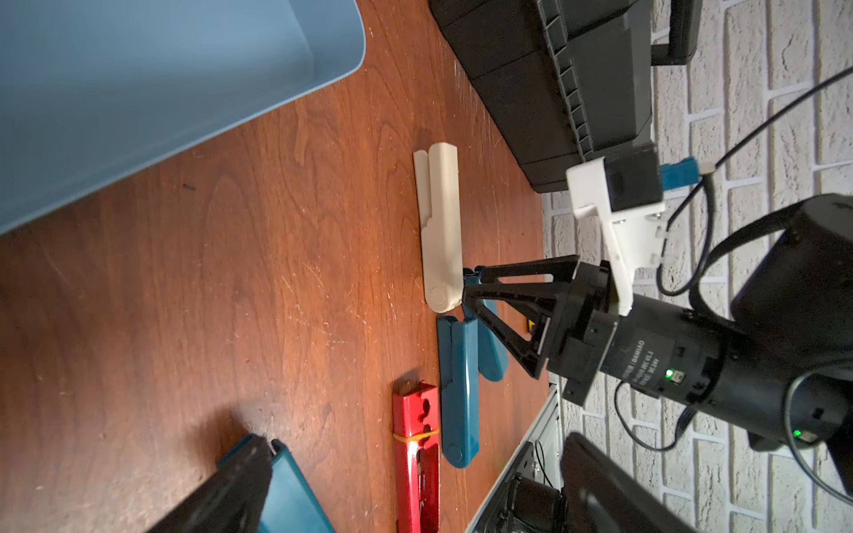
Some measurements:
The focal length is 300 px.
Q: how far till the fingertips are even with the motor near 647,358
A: Roughly 3.1 in ahead of the tips.
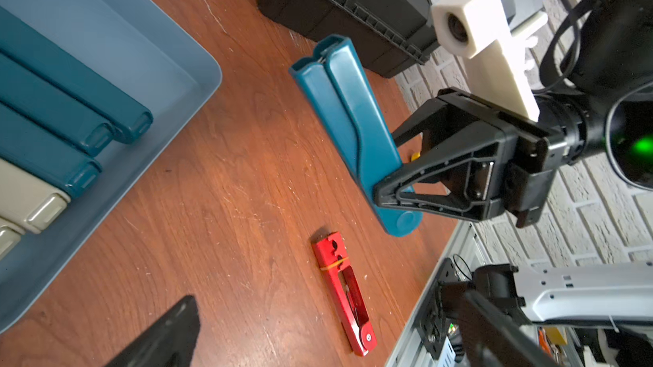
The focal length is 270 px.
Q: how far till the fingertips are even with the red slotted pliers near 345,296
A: Roughly 6.6 in ahead of the tips.
